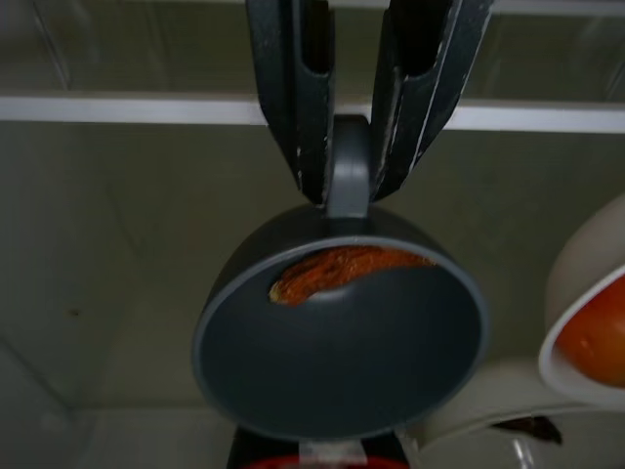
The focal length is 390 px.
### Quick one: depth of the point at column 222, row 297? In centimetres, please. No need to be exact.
11 cm

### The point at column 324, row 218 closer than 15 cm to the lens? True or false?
True

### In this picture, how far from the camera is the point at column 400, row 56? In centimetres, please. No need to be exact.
7 cm

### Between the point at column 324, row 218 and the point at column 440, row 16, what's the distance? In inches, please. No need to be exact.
2 in

